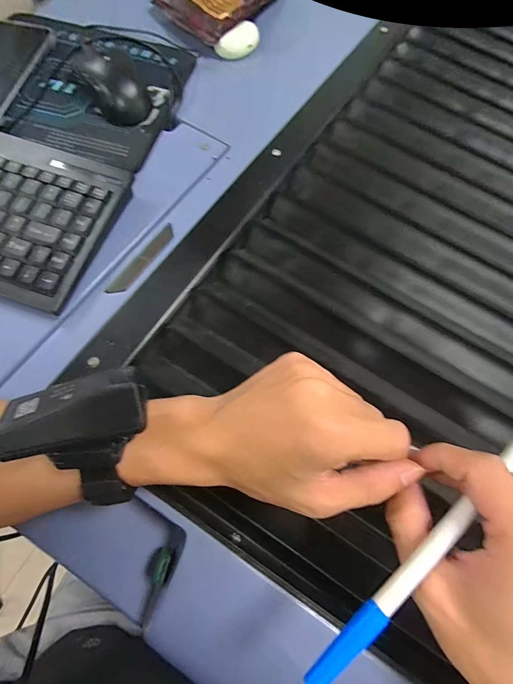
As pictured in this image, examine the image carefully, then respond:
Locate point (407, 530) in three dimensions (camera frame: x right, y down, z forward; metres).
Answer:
(0.080, 0.101, 0.177)

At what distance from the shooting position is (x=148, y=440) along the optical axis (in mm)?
191

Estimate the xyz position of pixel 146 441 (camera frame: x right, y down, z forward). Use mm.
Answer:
(-63, 57, 191)

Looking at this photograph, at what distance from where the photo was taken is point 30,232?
275 mm

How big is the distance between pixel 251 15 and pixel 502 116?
35.5 centimetres

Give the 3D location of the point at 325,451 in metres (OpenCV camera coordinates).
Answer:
(0.032, 0.051, 0.156)

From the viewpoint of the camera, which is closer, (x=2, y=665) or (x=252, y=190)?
(x=252, y=190)

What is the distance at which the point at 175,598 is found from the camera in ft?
0.713

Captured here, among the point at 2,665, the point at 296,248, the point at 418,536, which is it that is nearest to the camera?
the point at 418,536

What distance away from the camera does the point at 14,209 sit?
28.1 cm

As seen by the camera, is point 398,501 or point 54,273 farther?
point 54,273

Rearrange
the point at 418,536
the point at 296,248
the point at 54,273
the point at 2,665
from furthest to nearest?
the point at 2,665
the point at 296,248
the point at 54,273
the point at 418,536

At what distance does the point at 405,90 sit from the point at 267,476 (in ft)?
1.566

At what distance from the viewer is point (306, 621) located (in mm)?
208

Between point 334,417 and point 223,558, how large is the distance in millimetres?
139

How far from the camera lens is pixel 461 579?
158mm

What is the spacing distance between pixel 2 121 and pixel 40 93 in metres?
0.057

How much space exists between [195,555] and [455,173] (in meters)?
0.444

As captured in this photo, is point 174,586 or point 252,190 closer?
point 174,586

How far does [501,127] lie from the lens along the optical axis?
39.7cm

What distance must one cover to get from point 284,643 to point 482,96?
1.945ft

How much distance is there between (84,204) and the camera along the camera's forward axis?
0.936 feet

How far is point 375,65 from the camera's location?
0.417 metres
